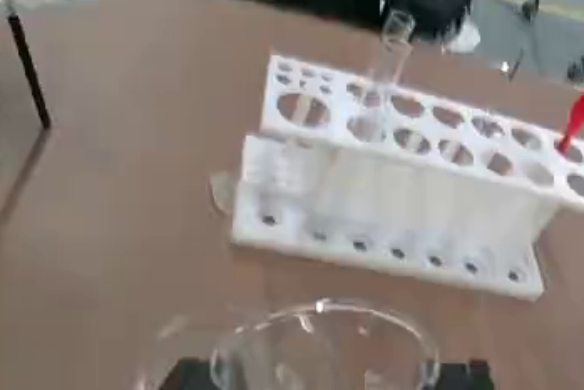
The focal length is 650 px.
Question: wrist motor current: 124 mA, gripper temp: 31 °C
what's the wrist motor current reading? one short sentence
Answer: The wrist motor current is 124 mA.

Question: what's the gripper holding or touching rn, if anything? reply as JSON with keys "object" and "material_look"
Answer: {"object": "round-rimmed container, like a beaker or cup", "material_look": "clear, see-through"}

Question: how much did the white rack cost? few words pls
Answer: Can't tell from the photo.

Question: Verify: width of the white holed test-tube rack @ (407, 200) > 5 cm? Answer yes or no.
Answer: yes

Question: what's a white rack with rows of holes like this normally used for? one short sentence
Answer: It's normally used to hold test tubes upright.

